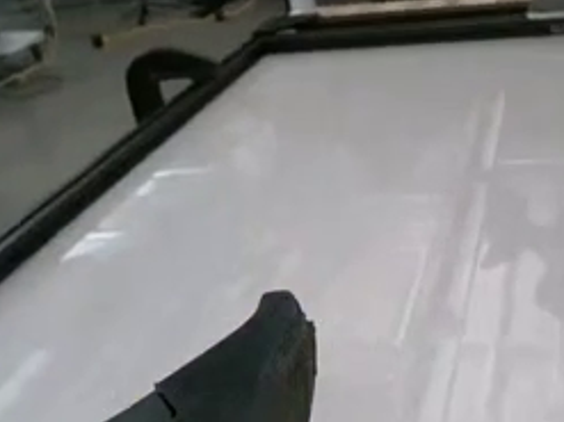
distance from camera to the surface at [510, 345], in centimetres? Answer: 32.8 centimetres
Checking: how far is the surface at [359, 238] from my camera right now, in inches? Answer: 17.2 inches
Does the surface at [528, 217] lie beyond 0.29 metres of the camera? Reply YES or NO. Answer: YES
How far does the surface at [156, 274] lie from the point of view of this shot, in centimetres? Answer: 45.4 centimetres
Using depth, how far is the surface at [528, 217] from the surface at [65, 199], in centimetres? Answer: 31.6 centimetres
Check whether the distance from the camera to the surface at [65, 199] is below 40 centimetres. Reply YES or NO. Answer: NO
